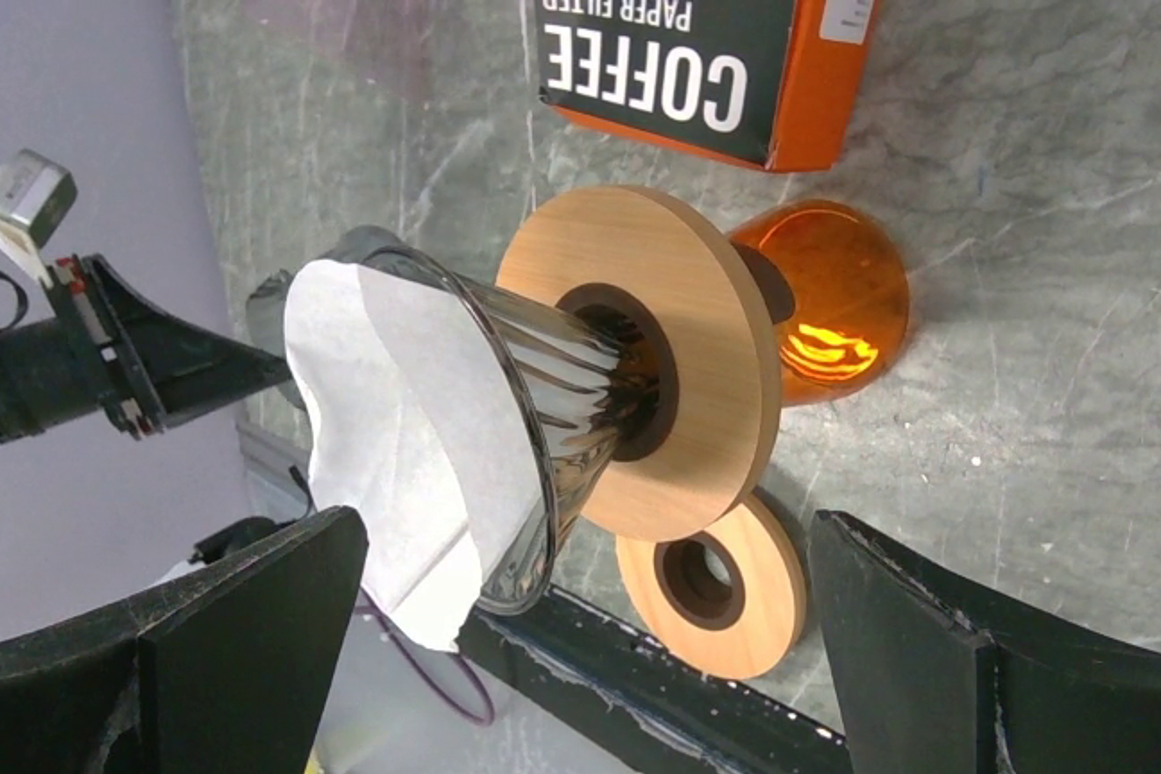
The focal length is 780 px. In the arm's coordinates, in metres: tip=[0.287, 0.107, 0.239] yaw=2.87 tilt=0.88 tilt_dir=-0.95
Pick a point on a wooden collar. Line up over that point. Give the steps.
Wooden collar: at (703, 359)
Going straight down, the gripper lands at: (1005, 323)
Gap right in the picture ≈ -0.039 m
Gap up in the picture ≈ 0.008 m (measured parallel to the ground, though from here the point appears below the landing spot)
Picture right, in the arm's axes = (cos(yaw), sin(yaw)) = (cos(2.87), sin(2.87)) = (-0.963, 0.268)
Picture up, in the arm's axes = (-sin(yaw), cos(yaw)) = (-0.268, -0.963)
Move = gap right × picture right + gap up × picture up = -0.039 × (-0.963, 0.268) + 0.008 × (-0.268, -0.963) = (0.035, -0.018) m
Goal = tip + move = (0.287, 0.107) + (0.035, -0.018) = (0.322, 0.089) m
Length of the move = √(0.035² + (-0.018)²) = 0.039 m
Lined up already (within 0.02 m)? 0.039 ≥ 0.02, so no
